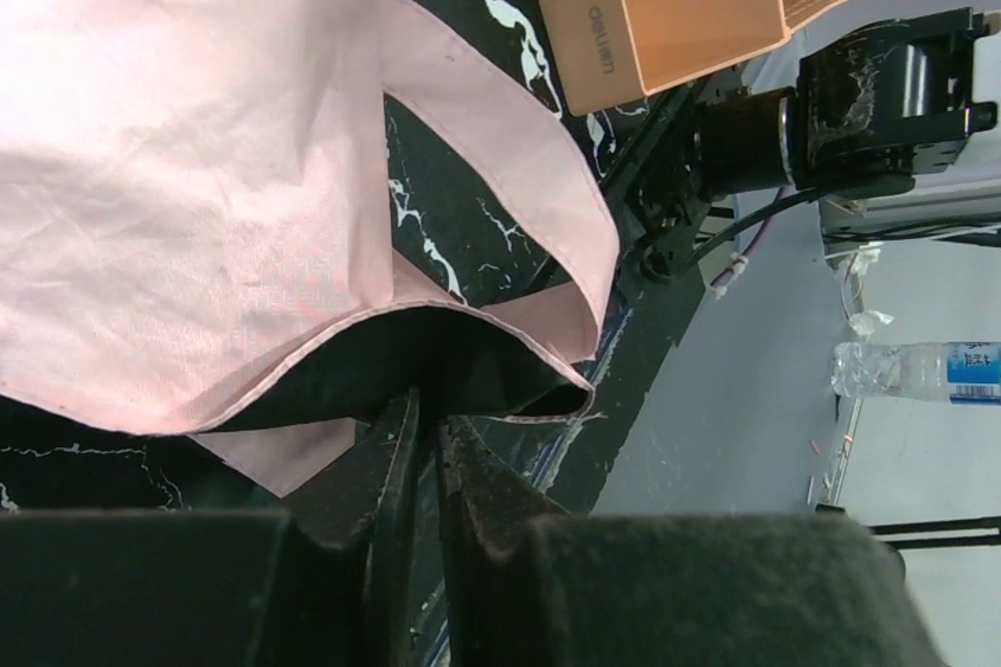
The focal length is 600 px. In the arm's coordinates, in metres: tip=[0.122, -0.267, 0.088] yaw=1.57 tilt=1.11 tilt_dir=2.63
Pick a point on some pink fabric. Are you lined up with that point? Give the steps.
Pink fabric: pixel (123, 225)
Spot straight below the gripper: (277, 396)
Error right in the picture ≈ -0.050 m
Error up in the picture ≈ 0.049 m
Picture right, in the arm's axes = (cos(yaw), sin(yaw)) = (cos(1.57), sin(1.57)) = (0.001, 1.000)
Picture up, in the arm's axes = (-sin(yaw), cos(yaw)) = (-1.000, 0.001)
Move = error right × picture right + error up × picture up = -0.050 × (0.001, 1.000) + 0.049 × (-1.000, 0.001) = (-0.049, -0.050) m
Goal = tip + move = (0.122, -0.267) + (-0.049, -0.050) = (0.073, -0.317) m
Length of the move = √((-0.049)² + (-0.050)²) = 0.070 m
Lined up (within 0.02 m)? 0.070 ≥ 0.02, so no
